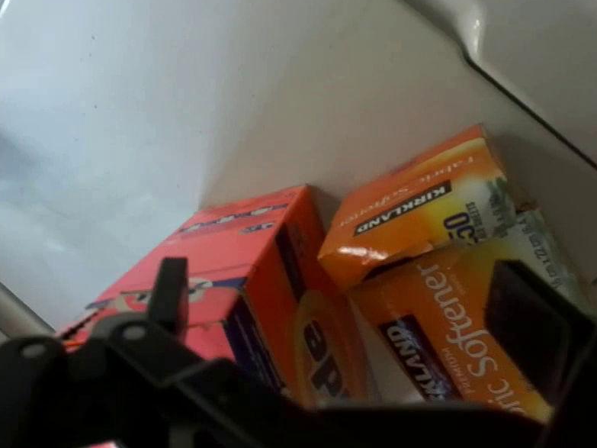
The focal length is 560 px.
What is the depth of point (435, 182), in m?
0.31
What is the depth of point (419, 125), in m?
0.41
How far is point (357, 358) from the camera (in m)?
0.44
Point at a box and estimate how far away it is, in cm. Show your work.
Pixel: (444, 200)
Edge pixels: (325, 268), (503, 171)
Size in the image = sqrt((503 - 325)**2 + (268 - 171)**2) = 203 px
Real size ~ 10.4 cm
Depth = focal length * real size / size in the image = 560 * 10.4 / 203 = 28.7 cm
